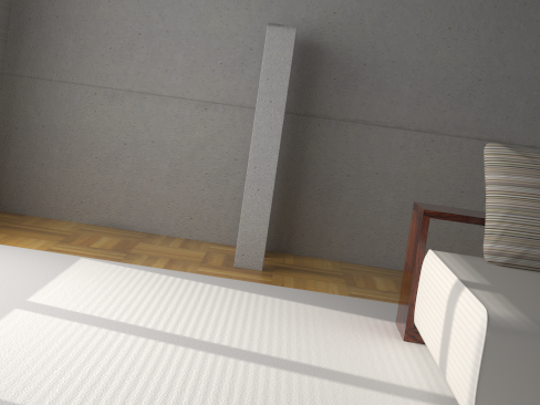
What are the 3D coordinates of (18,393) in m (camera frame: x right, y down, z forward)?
(-0.92, 0.70, 3.57)

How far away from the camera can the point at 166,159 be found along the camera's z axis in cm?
765

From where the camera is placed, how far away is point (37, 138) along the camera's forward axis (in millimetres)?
7652

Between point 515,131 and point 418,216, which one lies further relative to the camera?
point 515,131

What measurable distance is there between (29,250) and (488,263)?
2948mm

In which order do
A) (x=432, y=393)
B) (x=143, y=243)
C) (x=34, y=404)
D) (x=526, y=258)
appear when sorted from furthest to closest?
(x=143, y=243) → (x=526, y=258) → (x=432, y=393) → (x=34, y=404)

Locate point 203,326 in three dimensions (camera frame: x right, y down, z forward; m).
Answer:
(-0.34, 0.63, 4.97)

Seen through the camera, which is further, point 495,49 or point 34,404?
point 495,49

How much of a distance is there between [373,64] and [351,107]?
37 centimetres

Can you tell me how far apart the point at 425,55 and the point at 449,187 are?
1.03m

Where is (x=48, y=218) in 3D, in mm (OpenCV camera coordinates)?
(-1761, 128, 7698)

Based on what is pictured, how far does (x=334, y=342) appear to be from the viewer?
506cm

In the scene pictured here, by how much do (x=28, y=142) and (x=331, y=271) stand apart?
2599 mm

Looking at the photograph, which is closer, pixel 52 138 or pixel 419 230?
pixel 419 230

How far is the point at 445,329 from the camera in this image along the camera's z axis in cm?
433

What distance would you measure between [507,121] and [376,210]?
1.21 meters

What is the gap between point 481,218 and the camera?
5245 millimetres

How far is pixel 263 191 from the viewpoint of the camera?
670cm

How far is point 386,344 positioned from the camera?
17.0ft

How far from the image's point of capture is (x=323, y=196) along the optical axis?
7657 mm

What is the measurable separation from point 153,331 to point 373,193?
10.8 ft

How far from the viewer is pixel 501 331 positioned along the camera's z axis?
3.69 metres

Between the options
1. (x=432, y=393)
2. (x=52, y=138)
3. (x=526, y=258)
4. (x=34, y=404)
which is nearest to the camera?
(x=34, y=404)
